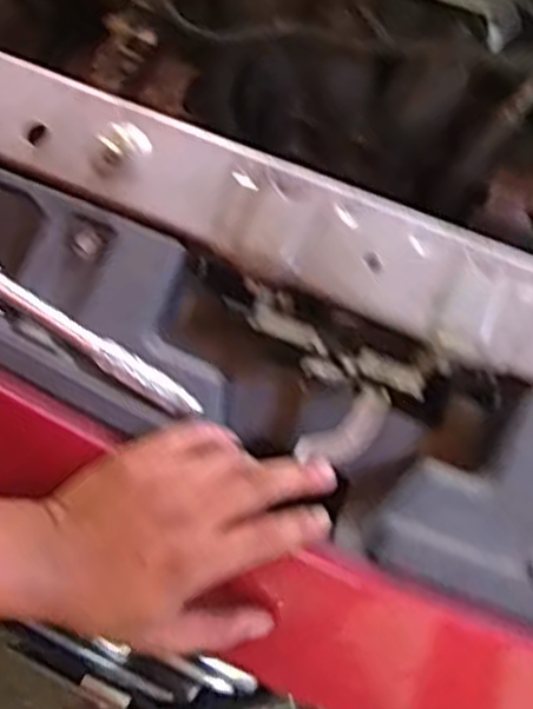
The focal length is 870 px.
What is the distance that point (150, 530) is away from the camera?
1.485ft

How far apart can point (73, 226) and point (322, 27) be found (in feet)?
0.743

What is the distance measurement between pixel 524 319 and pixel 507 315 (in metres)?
0.011

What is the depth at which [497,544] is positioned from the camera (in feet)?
1.732

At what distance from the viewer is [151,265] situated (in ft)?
1.767

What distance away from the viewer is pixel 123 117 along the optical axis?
0.556 metres

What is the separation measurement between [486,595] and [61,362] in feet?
0.898

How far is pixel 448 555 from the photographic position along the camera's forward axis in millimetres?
524

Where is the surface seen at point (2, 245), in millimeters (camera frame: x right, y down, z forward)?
(-168, -69, 545)

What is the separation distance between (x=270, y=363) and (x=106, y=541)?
0.559 feet

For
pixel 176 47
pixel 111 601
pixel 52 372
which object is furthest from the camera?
pixel 176 47

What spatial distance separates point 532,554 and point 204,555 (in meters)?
0.195

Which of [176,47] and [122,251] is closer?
[122,251]

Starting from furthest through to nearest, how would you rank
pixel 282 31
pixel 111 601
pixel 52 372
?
pixel 282 31 → pixel 52 372 → pixel 111 601

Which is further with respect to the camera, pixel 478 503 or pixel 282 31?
pixel 282 31

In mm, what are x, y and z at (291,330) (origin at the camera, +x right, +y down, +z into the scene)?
(15, -15, 533)

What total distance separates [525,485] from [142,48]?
41.0 cm

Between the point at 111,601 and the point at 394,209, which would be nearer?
the point at 111,601

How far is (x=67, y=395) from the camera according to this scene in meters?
0.520

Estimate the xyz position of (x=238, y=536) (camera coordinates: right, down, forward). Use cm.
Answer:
(-1.5, 9.3, 46.7)

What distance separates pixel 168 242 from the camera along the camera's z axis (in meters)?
0.544

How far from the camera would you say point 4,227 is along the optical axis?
0.543 meters

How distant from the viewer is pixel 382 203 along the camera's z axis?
55.1 centimetres
